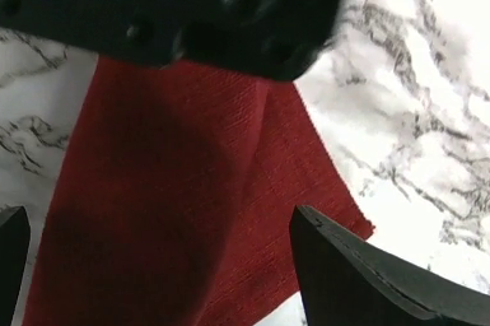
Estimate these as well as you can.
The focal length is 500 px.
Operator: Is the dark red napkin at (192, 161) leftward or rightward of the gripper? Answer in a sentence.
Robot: To bring the tool in line with the dark red napkin at (192, 161), nudge it right.
